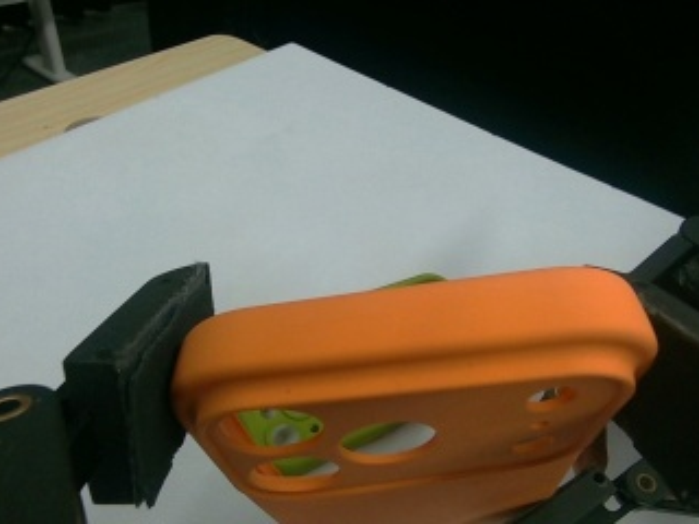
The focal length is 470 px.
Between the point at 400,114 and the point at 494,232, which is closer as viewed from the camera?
the point at 494,232

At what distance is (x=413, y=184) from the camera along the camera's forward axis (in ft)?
1.27

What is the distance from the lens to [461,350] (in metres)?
0.07

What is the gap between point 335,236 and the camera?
1.063 feet

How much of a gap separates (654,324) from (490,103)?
0.92 m

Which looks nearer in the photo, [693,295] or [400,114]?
[693,295]

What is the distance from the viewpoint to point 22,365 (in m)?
0.22

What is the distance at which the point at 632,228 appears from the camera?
16.20 inches

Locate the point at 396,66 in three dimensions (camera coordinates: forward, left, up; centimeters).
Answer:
(105.8, -10.6, 43.9)

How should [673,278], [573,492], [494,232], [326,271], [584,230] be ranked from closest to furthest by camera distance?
[573,492], [673,278], [326,271], [494,232], [584,230]

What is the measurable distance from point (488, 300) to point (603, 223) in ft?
1.30

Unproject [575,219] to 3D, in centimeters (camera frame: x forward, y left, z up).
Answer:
(40.1, -19.2, 3.6)

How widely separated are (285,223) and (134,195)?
101 millimetres

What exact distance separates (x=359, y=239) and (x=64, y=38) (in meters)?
2.02

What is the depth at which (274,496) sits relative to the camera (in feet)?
0.32

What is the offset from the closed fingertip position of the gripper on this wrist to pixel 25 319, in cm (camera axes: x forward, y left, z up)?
(12.2, 17.3, -2.3)

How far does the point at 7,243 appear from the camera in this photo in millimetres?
264

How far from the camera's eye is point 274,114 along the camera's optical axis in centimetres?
41.8

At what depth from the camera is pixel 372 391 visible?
0.07 metres

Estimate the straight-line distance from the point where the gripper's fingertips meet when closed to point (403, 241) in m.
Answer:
0.23

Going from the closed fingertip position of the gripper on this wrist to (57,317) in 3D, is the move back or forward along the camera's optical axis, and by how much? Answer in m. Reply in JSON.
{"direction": "forward", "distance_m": 0.126}

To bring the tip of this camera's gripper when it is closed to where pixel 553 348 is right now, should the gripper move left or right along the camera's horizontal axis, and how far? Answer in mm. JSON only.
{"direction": "right", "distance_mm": 18}

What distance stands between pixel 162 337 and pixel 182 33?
5.280 feet

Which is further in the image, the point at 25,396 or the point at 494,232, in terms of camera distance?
the point at 494,232

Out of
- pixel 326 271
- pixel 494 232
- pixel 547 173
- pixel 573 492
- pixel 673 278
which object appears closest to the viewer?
pixel 573 492

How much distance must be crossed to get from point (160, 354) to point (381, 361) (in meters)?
0.03

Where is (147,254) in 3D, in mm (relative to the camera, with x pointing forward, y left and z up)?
(279, 119, 5)
